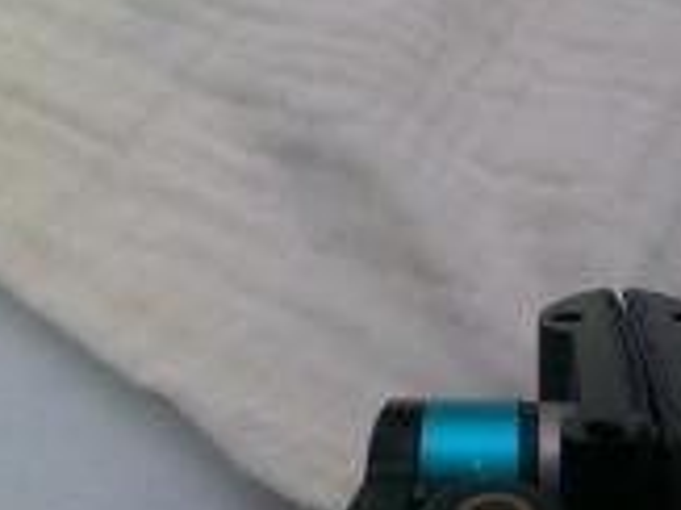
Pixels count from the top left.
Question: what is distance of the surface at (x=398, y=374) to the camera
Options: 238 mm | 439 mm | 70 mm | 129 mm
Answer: 129 mm

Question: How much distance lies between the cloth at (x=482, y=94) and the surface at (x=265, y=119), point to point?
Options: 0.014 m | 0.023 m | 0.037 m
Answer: 0.037 m

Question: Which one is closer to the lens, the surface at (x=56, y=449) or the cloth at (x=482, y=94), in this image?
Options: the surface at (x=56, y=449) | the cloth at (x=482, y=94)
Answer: the surface at (x=56, y=449)

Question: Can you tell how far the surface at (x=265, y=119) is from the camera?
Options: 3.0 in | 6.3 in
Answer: 6.3 in

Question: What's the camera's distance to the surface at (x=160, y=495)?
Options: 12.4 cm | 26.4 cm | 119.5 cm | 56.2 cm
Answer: 12.4 cm

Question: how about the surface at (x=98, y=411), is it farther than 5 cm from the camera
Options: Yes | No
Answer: Yes

